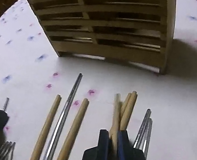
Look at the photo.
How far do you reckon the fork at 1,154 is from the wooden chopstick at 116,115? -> 0.129 meters.
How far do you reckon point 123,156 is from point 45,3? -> 0.157 meters.
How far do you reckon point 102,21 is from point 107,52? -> 0.039 meters.
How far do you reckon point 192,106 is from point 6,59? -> 0.281 meters.
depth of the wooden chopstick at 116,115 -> 0.139 meters.
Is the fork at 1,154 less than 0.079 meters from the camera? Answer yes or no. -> No.
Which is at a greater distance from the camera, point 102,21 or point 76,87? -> Point 76,87.
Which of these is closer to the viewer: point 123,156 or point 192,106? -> Point 123,156.
